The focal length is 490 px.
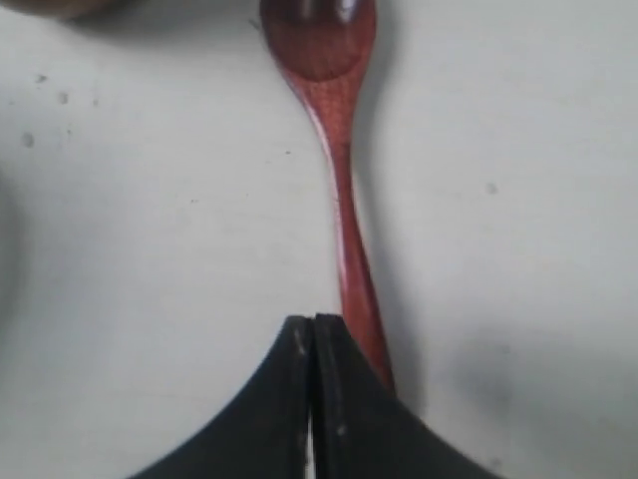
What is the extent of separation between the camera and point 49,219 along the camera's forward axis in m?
0.178

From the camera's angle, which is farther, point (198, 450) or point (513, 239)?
point (513, 239)

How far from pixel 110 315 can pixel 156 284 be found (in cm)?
1.9

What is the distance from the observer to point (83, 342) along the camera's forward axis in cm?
17.2

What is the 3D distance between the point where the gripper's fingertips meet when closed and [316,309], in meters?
0.054

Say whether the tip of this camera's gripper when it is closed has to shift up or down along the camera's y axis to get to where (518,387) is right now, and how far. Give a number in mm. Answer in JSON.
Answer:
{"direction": "down", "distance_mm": 26}

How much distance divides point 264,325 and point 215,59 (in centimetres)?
10.2

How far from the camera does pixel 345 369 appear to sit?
0.293 feet

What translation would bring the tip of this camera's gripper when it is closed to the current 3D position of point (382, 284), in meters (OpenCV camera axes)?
(0.024, -0.009, 0.055)

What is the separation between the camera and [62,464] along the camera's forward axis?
16.6 cm

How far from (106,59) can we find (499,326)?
17.5 centimetres

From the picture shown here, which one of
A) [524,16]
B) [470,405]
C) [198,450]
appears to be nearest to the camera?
[198,450]

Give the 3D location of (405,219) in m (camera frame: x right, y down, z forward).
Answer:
(0.032, 0.000, 0.179)

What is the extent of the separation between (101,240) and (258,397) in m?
0.121

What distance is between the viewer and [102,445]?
0.167 metres

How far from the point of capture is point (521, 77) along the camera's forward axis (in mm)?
187

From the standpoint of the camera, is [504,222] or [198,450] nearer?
[198,450]

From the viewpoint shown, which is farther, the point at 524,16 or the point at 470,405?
the point at 524,16

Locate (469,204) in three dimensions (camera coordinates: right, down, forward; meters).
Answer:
(0.055, -0.006, 0.180)

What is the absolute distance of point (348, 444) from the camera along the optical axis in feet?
0.218

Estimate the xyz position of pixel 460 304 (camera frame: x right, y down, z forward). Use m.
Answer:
(0.050, 0.030, 0.175)

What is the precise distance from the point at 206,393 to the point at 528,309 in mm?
116

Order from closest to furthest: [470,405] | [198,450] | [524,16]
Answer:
[198,450] → [470,405] → [524,16]

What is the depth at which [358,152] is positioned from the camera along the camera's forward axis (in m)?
0.182

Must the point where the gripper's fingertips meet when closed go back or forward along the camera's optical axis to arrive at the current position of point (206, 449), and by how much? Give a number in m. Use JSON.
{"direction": "back", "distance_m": 0.056}

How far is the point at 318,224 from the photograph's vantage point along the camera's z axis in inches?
7.02

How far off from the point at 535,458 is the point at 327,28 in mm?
165
